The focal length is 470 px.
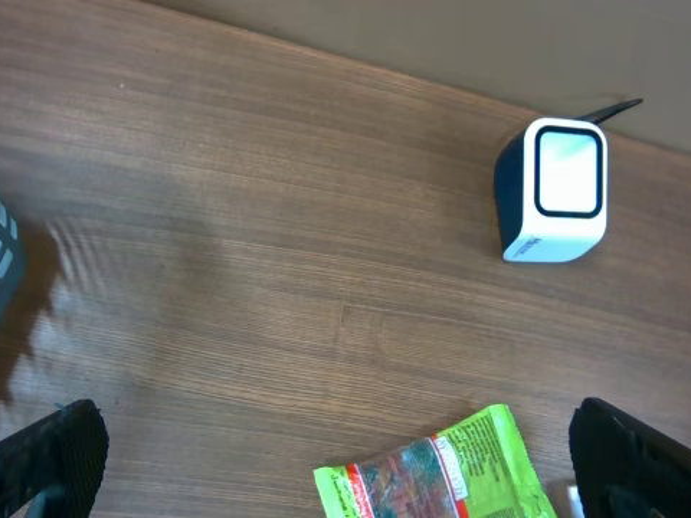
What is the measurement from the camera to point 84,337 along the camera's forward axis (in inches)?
14.74

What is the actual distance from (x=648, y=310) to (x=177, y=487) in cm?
48.4

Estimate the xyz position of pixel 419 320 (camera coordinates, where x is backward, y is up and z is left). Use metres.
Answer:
(-0.438, -0.057, -0.069)

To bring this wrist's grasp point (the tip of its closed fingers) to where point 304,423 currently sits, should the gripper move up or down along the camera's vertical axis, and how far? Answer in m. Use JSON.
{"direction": "down", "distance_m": 0.103}

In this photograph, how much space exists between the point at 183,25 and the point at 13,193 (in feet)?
0.808

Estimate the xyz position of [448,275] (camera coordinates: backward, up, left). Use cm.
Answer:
(-45.9, -1.6, -10.1)

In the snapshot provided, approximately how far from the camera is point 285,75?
50.2 cm

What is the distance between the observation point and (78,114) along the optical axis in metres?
0.440

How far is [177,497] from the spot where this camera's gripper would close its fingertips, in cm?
32.0

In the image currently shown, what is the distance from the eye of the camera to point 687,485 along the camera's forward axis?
0.209 ft

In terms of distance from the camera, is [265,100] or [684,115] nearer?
[265,100]

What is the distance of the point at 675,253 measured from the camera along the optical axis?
525mm

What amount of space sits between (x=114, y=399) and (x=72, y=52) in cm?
34.5

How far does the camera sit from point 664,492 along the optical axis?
6.8cm

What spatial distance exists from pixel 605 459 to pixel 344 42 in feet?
1.670

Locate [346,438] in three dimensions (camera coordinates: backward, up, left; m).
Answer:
(-0.389, -0.150, -0.001)

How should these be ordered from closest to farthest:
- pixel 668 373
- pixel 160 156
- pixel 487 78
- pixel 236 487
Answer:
1. pixel 236 487
2. pixel 160 156
3. pixel 668 373
4. pixel 487 78

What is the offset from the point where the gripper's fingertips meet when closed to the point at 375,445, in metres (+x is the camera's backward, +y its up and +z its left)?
(-0.296, -0.123, -0.027)

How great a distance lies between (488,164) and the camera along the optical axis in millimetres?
515

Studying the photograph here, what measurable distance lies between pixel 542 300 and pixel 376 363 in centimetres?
18.6

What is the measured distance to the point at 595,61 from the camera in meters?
0.479

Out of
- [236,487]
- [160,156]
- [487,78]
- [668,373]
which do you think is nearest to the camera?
[236,487]

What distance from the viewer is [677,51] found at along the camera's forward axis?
17.74 inches

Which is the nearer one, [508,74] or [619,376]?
[619,376]

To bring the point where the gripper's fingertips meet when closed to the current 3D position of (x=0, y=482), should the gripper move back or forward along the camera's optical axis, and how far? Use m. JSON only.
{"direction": "back", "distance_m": 0.028}

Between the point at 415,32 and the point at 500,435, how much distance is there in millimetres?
398

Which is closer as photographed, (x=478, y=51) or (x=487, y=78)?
(x=478, y=51)
